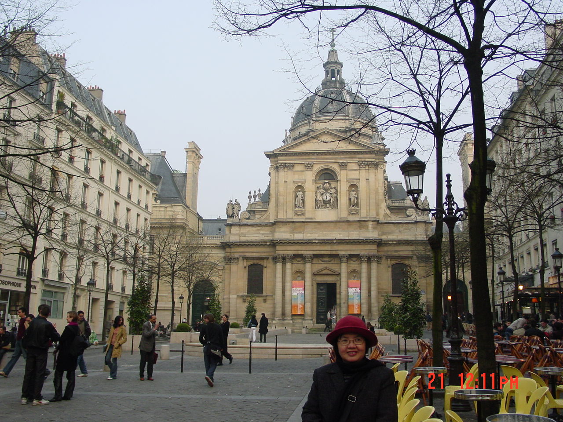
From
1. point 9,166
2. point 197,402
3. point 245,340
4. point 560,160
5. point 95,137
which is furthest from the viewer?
point 95,137

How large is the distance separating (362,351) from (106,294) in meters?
30.2

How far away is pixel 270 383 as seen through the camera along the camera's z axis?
1368 cm

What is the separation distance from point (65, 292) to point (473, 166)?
32912mm

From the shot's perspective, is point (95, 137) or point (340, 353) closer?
point (340, 353)

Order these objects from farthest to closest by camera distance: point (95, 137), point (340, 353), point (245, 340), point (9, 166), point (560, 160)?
point (95, 137) → point (245, 340) → point (9, 166) → point (560, 160) → point (340, 353)

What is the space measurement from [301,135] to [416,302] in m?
32.1

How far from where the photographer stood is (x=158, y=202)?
60188 mm

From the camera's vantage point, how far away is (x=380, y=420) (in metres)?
3.65

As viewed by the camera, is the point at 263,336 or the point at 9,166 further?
the point at 263,336

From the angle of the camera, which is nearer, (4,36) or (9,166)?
(4,36)

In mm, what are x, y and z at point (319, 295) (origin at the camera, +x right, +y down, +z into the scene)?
(3534, 7823, 50875)

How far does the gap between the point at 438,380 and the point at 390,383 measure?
815 centimetres

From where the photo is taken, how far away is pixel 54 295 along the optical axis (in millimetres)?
33875

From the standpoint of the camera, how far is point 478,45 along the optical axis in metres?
7.31

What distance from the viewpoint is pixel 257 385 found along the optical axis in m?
13.3

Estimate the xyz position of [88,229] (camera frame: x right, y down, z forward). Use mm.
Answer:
(-12672, 1197, 35906)

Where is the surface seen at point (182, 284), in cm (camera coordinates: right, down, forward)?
(-1013, 748, 5597)

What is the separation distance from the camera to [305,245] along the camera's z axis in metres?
51.0

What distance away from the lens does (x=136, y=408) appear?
9.97 metres

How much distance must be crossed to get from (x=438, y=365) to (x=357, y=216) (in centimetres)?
4061

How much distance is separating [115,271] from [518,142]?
37.4m

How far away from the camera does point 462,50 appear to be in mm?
7395
